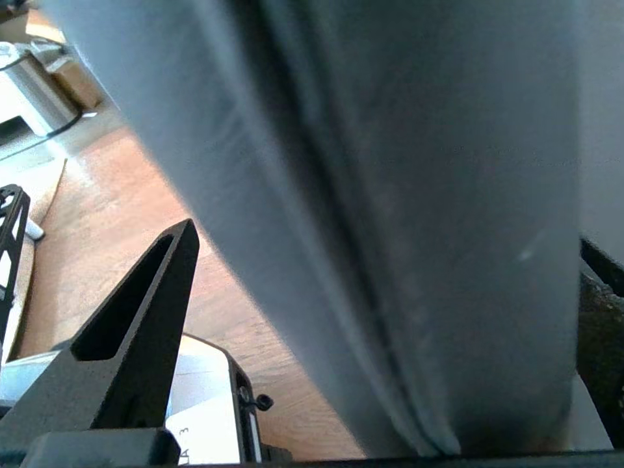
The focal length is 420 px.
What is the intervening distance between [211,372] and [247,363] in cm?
26.6

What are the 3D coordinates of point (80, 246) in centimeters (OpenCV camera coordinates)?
(-70.6, 3.8, 130.7)

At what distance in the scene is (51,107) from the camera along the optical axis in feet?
5.930

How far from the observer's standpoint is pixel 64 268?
1253mm

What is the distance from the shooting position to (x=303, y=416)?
0.725 metres

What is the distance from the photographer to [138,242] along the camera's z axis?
1227 mm

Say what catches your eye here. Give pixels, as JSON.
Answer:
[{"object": "grey backrest", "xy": [400, 162]}]

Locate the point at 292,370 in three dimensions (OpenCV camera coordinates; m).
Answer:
(-0.037, 0.263, 0.807)

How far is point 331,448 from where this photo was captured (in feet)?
2.198

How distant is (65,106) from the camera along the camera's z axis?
1.839 metres

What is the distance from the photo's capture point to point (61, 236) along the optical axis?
4.516ft

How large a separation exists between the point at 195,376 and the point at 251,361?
0.263 metres

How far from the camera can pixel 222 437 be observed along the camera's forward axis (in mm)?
519
